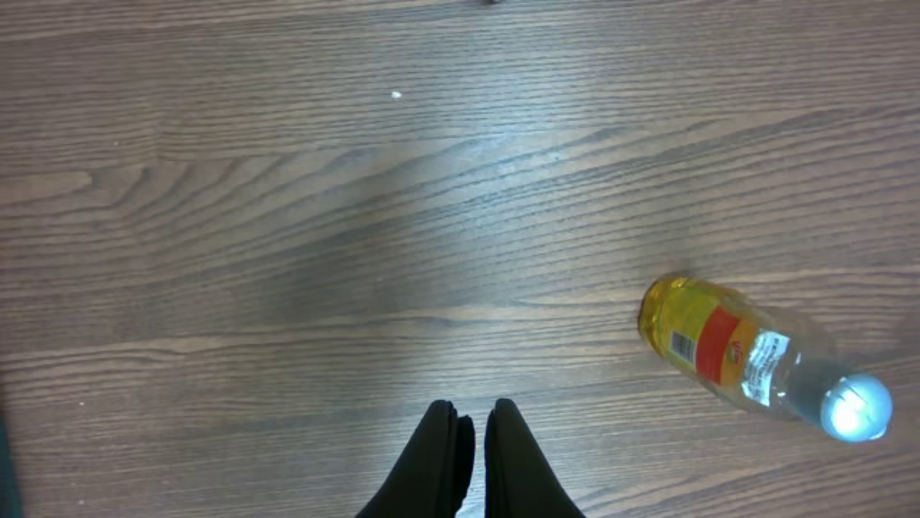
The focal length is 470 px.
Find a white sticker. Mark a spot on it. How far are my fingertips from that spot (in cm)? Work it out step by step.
Where the fingertips would meet: pixel (457, 425), depth ≈ 9.5 cm
White sticker: pixel (771, 346), depth ≈ 23.2 cm
Forward = object depth - fingertip depth = 23.2 - 9.5 = 13.7 cm
Right of the fingertips ≈ 15.6 cm
Down from the fingertips ≈ 0.9 cm
Distance = √(forward² + right² + down²) = √(13.7² + 15.6² + 0.9²) = 20.8 cm
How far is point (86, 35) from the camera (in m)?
0.31
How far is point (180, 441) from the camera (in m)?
0.35
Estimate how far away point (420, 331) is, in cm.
34.9
